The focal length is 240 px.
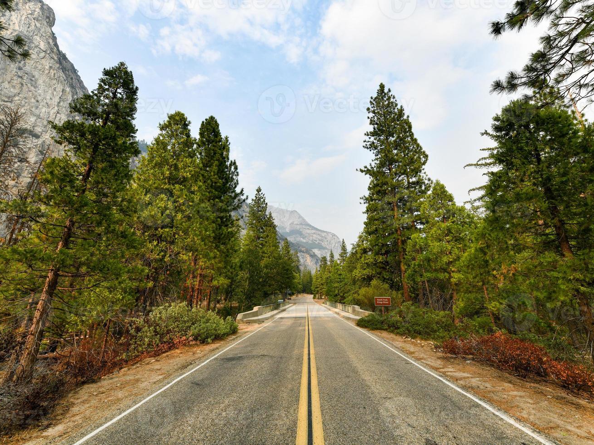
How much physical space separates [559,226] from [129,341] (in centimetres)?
1792

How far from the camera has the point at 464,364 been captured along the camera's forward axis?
26.4 feet

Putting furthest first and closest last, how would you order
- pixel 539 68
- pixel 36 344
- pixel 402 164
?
pixel 402 164, pixel 36 344, pixel 539 68

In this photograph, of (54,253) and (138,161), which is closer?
(54,253)

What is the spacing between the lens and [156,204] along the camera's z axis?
1424cm

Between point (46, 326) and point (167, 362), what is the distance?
4.74 m

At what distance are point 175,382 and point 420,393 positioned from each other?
623cm

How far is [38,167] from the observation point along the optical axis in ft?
45.1

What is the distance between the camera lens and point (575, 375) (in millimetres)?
6110

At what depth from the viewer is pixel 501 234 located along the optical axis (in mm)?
8188

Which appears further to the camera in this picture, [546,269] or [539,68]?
[546,269]

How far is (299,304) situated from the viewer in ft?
189

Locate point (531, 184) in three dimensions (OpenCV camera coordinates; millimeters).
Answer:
(7770, -1266, 7714)

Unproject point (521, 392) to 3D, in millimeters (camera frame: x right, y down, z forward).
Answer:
(5423, 4101, 5632)

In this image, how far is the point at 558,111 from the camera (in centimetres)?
674

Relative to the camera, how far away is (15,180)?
15.1 metres

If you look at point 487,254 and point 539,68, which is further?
point 487,254

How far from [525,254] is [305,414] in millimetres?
8991

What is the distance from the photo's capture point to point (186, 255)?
14.8 metres

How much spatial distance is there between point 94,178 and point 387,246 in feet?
72.1

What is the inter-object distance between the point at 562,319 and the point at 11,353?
23586 millimetres

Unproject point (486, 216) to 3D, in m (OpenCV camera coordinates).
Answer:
(7.07, -0.20, 8.73)

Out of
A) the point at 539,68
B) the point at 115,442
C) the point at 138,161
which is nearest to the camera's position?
the point at 115,442
